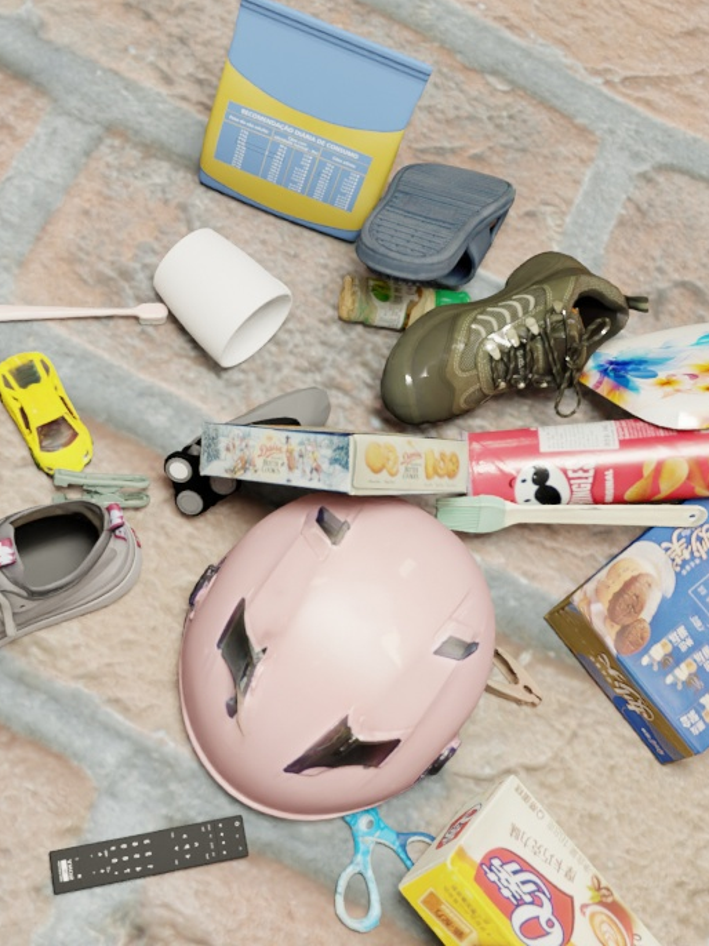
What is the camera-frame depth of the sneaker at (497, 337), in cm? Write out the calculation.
Opposite edges: (405, 423), (644, 296)
Real size across the view ≈ 22.0 cm
Size in the image = √((644 − 405)² + (423 − 296)²) = 271 px
Focal length ≈ 1270 px
Depth = focal length × real size / size in the image = 1270 × 22.0 / 271 = 103.1 cm
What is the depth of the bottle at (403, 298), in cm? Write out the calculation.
Opposite edges: (342, 278), (471, 299)
Real size across the view ≈ 11.1 cm
Size in the image = √((471 − 342)² + (299 − 278)²) = 131 px
Depth = focal length × real size / size in the image = 1270 × 11.1 / 131 = 107.6 cm
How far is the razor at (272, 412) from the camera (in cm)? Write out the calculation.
Opposite edges: (172, 489), (330, 410)
Real size across the view ≈ 14.1 cm
Size in the image = √((330 − 172)² + (489 − 410)²) = 177 px
Depth = focal length × real size / size in the image = 1270 × 14.1 / 177 = 101.2 cm
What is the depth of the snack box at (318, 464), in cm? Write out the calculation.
Opposite edges: (200, 450), (468, 472)
Real size across the view ≈ 19.8 cm
Size in the image = √((468 − 200)² + (472 − 450)²) = 269 px
Depth = focal length × real size / size in the image = 1270 × 19.8 / 269 = 93.5 cm
